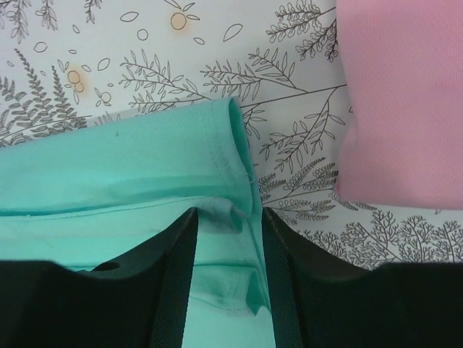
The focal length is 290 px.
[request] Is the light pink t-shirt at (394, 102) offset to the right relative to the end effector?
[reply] yes
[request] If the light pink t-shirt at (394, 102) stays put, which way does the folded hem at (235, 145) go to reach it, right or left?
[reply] right
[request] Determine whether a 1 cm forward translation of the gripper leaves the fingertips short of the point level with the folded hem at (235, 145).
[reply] yes
